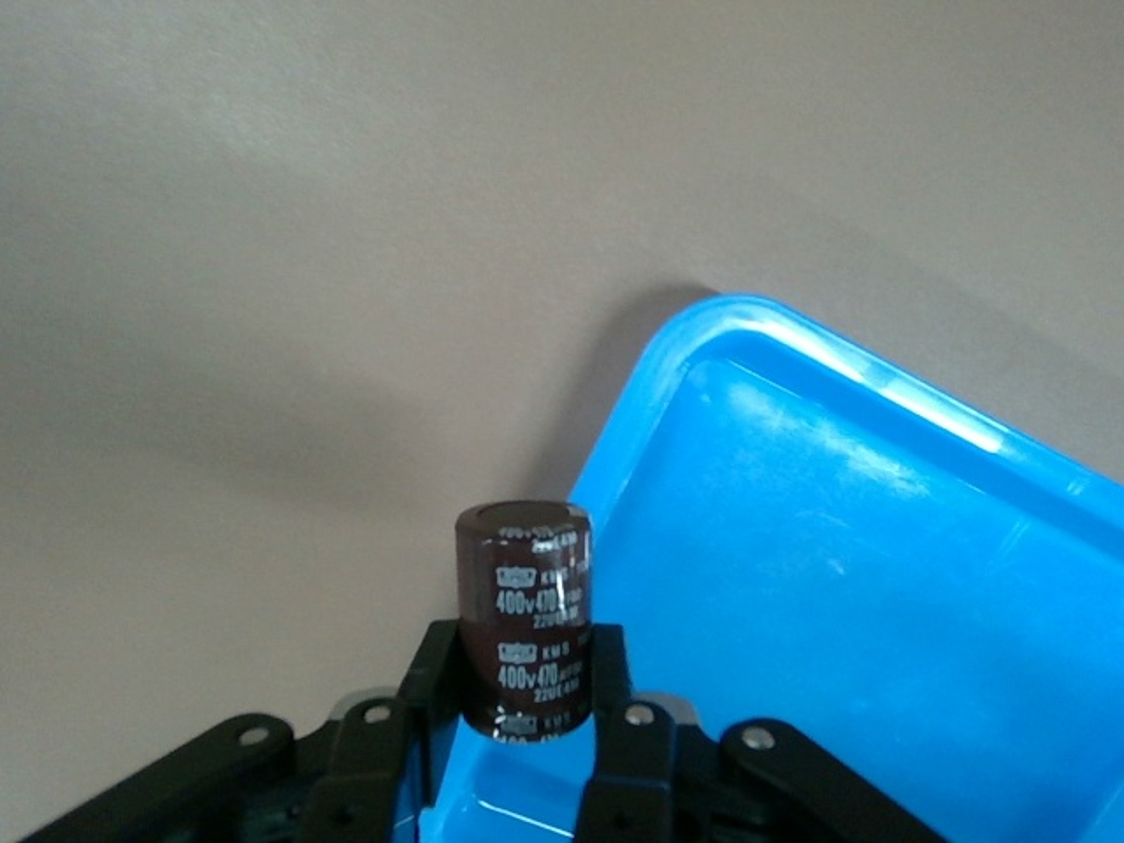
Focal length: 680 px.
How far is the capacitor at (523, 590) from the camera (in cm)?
14.1
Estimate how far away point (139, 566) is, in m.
0.258
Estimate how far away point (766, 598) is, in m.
0.279
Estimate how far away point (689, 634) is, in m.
0.279
